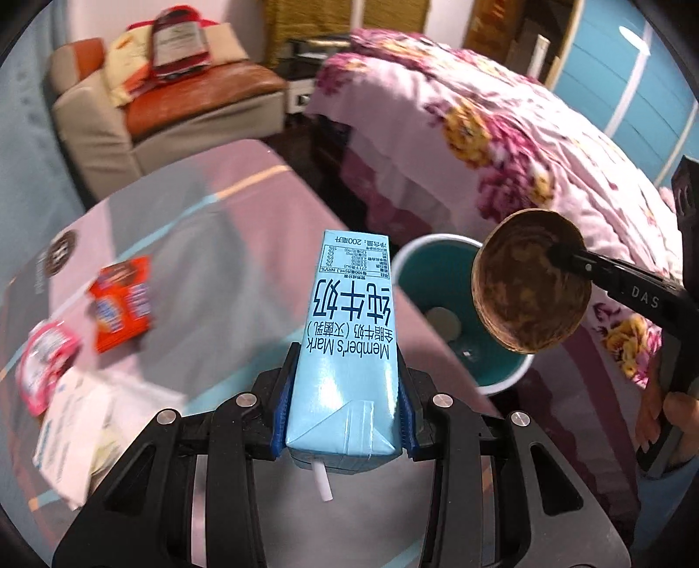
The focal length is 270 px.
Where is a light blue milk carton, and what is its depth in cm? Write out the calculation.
Location: (349, 344)
Edges: (300, 350), (396, 354)
Size in the image = sqrt((396 - 300)^2 + (354 - 350)^2) = 96 px
Physical size: about 3.6 cm
Depth = focal length * physical size / size in the image = 270 * 3.6 / 96 = 10.1 cm
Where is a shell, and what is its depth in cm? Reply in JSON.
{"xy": [530, 282], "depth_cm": 17.7}
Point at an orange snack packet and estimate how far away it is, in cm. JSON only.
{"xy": [122, 301], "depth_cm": 17.5}
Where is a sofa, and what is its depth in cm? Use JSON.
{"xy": [174, 109], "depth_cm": 66.6}
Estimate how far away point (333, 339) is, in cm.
10.0
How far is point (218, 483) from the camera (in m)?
0.044
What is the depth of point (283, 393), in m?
0.083
